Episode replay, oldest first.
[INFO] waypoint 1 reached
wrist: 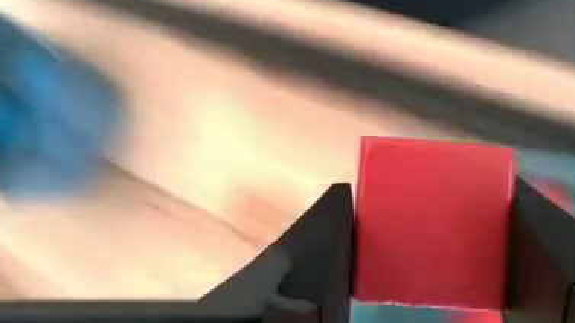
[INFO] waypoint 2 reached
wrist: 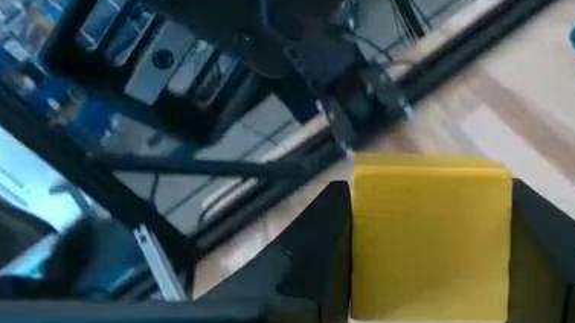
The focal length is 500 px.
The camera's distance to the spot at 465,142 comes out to 59.1 cm.
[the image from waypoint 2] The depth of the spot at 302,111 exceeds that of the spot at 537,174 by 66.6 cm.
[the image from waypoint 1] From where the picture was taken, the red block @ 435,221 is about 9.1 cm away.
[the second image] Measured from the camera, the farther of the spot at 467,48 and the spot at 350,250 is the spot at 467,48.
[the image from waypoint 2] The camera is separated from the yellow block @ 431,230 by 8.9 cm.
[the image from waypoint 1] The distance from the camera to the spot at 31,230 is 38.5 cm.
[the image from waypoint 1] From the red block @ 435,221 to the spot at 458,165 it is 1.2 cm.
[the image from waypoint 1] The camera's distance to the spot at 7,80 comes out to 40.7 cm.
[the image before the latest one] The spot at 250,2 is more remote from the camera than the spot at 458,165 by 22.6 cm.
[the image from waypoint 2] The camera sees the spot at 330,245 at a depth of 7.4 cm.
